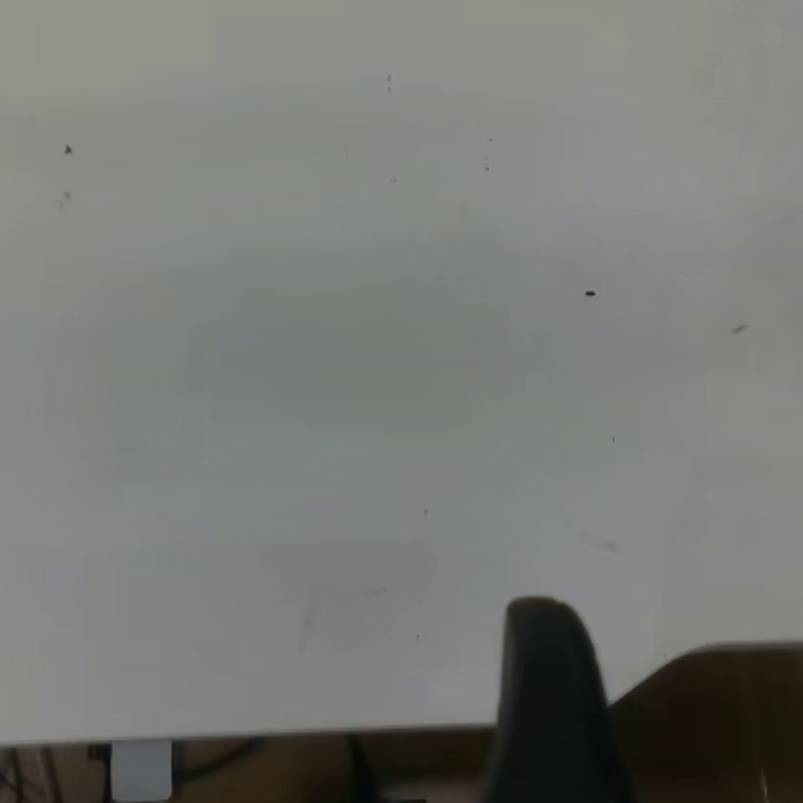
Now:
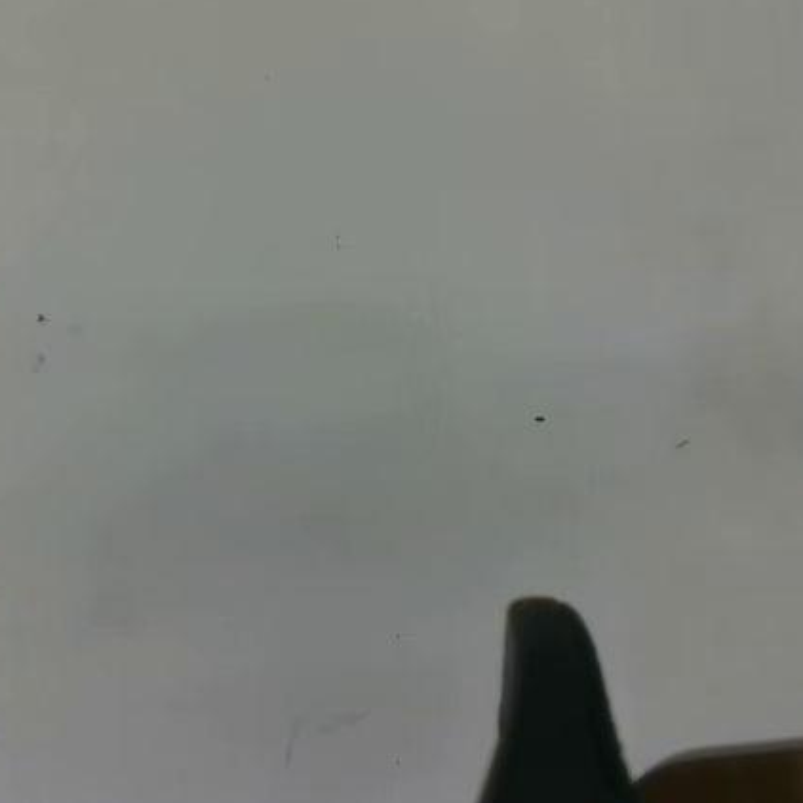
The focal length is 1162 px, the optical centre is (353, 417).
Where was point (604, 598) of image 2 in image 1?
[641, 487]
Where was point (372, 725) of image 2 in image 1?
[393, 600]
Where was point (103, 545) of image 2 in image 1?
[129, 399]
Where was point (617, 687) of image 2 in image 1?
[646, 578]
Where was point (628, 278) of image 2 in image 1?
[700, 146]
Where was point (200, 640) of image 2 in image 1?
[224, 503]
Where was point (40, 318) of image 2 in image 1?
[67, 151]
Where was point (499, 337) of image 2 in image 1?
[555, 203]
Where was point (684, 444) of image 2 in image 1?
[741, 331]
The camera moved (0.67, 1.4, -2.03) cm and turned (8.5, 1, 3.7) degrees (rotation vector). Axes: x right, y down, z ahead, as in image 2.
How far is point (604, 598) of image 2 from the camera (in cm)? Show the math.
Match in image 1: (641, 487)
Lens distortion: small
With the camera's turn undone = (641, 487) rotated by (-8.5, -1, -3.7) degrees = (634, 644)
Shift in y = 644 - 598 = 46 px
Pixels from centre = 644 - 417 = 227 px
Depth = (focal length * move down - pixels from centre * move ahead) / shift = (1162 * 1.4 - 227 * (-2.03)) / 46 = (1626.8 - (-460.81)) / 46 = 2087.61 / 46 = 45.4 cm
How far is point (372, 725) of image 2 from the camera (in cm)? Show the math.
Match in image 1: (393, 600)
Lens distortion: small
With the camera's turn undone = (393, 600) rotated by (-8.5, -1, -3.7) degrees = (392, 780)
Shift in y = 780 - 725 = 55 px
Pixels from centre = 780 - 417 = 363 px
Depth = (focal length * move down - pixels from centre * move ahead) / shift = (1162 * 1.4 - 363 * (-2.03)) / 55 = (1626.8 - (-736.89)) / 55 = 2363.69 / 55 = 43.0 cm
